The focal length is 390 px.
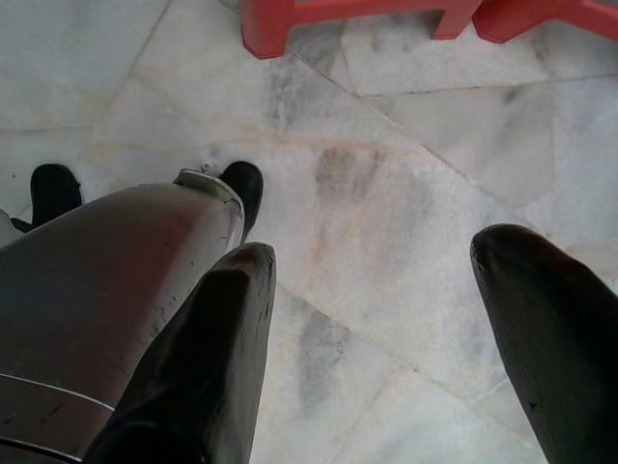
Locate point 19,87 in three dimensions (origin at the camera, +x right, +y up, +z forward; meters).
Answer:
(-0.441, 0.217, 0.594)

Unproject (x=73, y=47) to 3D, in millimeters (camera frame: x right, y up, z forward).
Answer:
(-355, 275, 588)

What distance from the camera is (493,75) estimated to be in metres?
0.625

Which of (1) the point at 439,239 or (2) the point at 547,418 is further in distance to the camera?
(1) the point at 439,239

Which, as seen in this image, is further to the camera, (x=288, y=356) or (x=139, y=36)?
(x=288, y=356)

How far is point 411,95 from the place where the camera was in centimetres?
62.2

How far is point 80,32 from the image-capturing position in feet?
1.918

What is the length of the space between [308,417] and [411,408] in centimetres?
19.1

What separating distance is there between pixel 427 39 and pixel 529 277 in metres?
0.631

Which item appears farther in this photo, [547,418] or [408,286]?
[408,286]

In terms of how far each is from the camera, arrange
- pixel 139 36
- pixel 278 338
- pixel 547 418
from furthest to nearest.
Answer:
pixel 278 338 → pixel 139 36 → pixel 547 418

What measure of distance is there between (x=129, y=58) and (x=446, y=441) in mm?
863

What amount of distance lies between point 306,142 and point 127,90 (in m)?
0.287

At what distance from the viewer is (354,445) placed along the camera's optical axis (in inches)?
28.82

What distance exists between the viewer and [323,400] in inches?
27.99

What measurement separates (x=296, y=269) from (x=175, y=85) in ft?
1.146

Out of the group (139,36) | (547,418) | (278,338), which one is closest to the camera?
(547,418)

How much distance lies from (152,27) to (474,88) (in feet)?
1.676

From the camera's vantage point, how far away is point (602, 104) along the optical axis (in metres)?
0.647

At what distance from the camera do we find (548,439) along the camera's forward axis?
0.072 m

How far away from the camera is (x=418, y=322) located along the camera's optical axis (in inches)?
27.11

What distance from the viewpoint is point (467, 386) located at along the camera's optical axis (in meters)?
0.718

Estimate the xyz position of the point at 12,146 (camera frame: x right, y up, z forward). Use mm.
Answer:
(-463, 130, 607)
